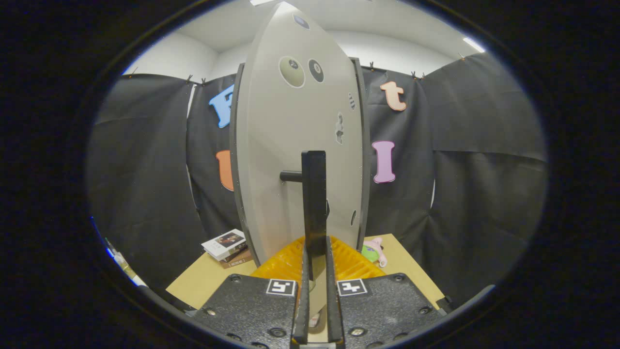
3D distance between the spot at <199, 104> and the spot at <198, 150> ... 18 inches
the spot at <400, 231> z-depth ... 43 inches
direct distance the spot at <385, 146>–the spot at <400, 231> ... 31 inches
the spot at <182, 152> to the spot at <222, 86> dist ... 26 inches
